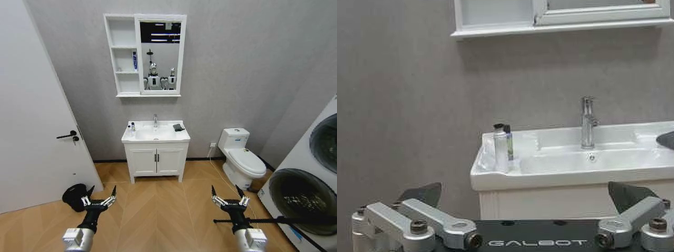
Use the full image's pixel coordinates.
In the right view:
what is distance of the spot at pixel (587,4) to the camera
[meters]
Relative to the camera, the spot at pixel (587,4) sits at a depth of 1.23 m.
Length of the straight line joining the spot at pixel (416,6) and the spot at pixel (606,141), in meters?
The spot at pixel (416,6) and the spot at pixel (606,141) sit about 0.88 m from each other.
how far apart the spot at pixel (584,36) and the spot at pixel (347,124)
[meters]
A string stretched from the spot at pixel (584,36) to the spot at pixel (347,124) would measure 0.97 m.
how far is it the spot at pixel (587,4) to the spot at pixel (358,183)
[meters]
The vector from the spot at pixel (587,4) to the spot at pixel (358,183) has a length of 1.11 m.
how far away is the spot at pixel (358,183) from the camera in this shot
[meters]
Along the camera's viewing axis, the spot at pixel (358,183) is 1.42 m out.
